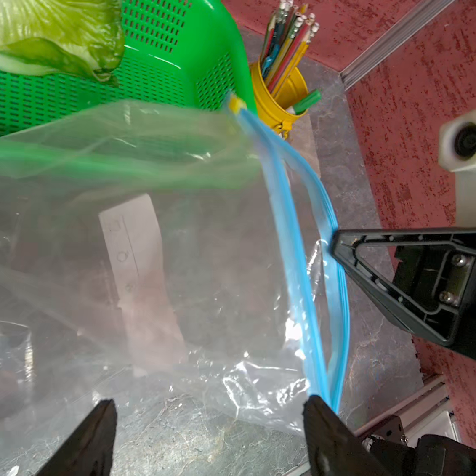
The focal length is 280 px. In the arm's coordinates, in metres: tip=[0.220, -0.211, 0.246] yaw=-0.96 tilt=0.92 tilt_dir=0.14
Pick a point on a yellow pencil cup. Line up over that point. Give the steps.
Yellow pencil cup: at (273, 114)
Spot straight below the gripper: (91, 370)
Gap right in the image ≈ 0.177 m
Gap up in the image ≈ 0.298 m
Image right, in the arm's axes = (cos(yaw), sin(yaw)) = (cos(-0.96), sin(-0.96)) = (0.574, -0.819)
Image up, in the arm's axes = (-sin(yaw), cos(yaw)) = (0.819, 0.574)
Move = gap right × image right + gap up × image up = 0.177 × (0.574, -0.819) + 0.298 × (0.819, 0.574) = (0.346, 0.026) m
Goal = tip + move = (0.220, -0.211) + (0.346, 0.026) = (0.566, -0.185) m
Distance to move = √(0.346² + 0.026²) = 0.347 m
Lined up before the move (within 0.02 m)? 0.347 ≥ 0.02, so no
